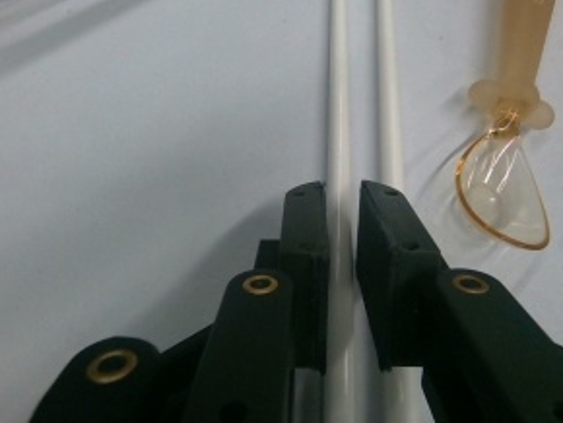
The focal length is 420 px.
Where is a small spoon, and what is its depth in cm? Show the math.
Location: (496, 185)
Endpoints: (471, 99), (546, 103)
Span in pixels = √((546 − 471)² + (103 − 99)²) = 75 px
Real span ≈ 2.3 cm
Depth = focal length × real span ÷ span in pixels = 420 × 2.3 ÷ 75 = 12.9 cm
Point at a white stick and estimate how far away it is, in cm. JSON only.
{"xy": [338, 392], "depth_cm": 8.4}
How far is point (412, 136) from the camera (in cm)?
13.2
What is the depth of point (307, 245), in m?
0.076
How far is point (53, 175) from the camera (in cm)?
11.1
